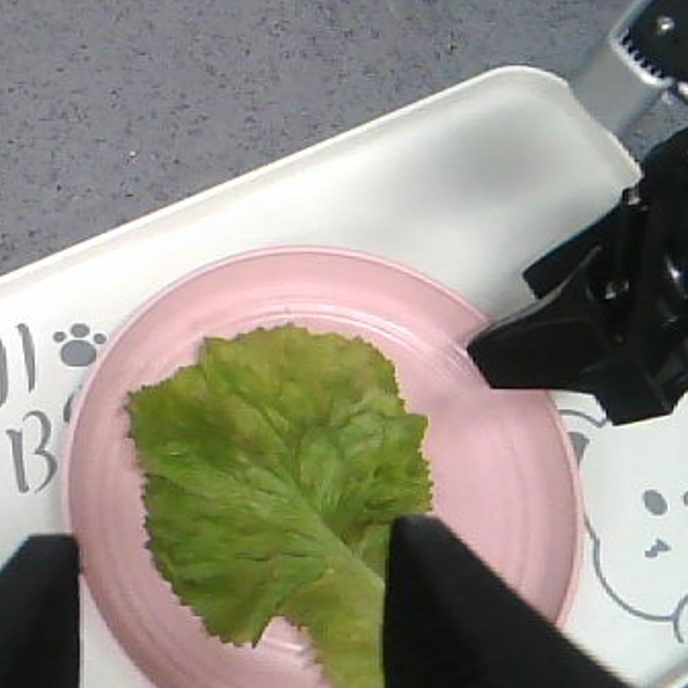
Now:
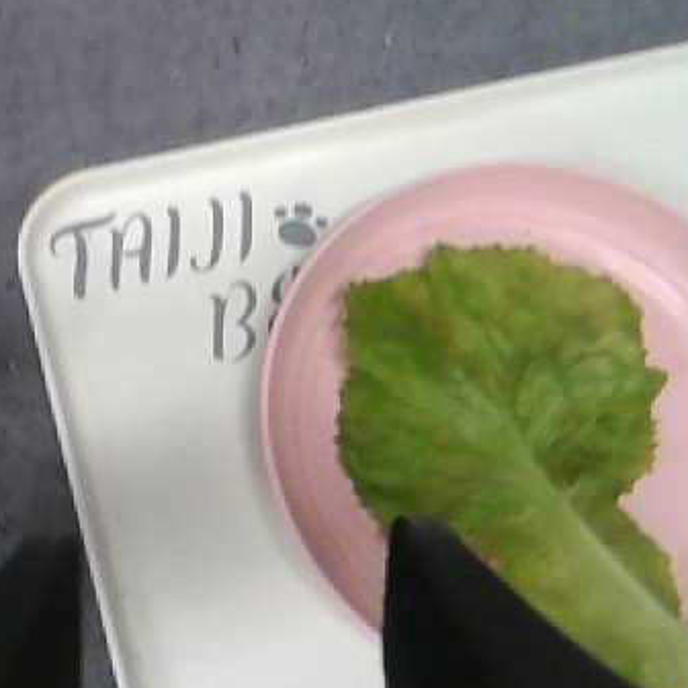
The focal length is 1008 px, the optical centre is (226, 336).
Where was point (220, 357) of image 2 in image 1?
[24, 489]
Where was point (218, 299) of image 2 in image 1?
[13, 433]
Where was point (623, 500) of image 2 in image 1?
hidden
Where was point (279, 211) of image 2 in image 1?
[57, 336]
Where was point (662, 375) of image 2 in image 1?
[422, 419]
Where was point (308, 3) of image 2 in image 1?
[51, 133]
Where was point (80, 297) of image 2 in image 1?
out of view
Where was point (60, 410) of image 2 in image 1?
out of view
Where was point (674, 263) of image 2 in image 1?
[417, 314]
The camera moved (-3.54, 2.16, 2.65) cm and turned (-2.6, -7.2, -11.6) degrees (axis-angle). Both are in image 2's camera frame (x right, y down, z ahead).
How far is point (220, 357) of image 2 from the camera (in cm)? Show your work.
Same point in image 1: (24, 489)
Lens distortion: small
With the camera's turn undone = (24, 489) rotated by (2.6, 7.2, 11.6) degrees = (132, 410)
Shift in x = 132 − 220 = -88 px
Pixels from centre = 132 − 226 = -94 px
Depth = (focal length × move right − pixels from centre × move ahead) ÷ shift = (1008 × (-3.54) − (-94) × 2.65) ÷ (-88) = (-3568.32 − (-249.1)) ÷ (-88) = -3319.22 ÷ (-88) = 37.7 cm
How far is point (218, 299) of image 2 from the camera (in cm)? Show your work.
Same point in image 1: (13, 433)
Lens distortion: small
With the camera's turn undone = (13, 433) rotated by (2.6, 7.2, 11.6) degrees = (132, 355)
Shift in x = 132 − 218 = -86 px
Pixels from centre = 132 − 226 = -94 px
Depth = (focal length × move right − pixels from centre × move ahead) ÷ shift = (1008 × (-3.54) − (-94) × 2.65) ÷ (-86) = (-3568.32 − (-249.1)) ÷ (-86) = -3319.22 ÷ (-86) = 38.6 cm
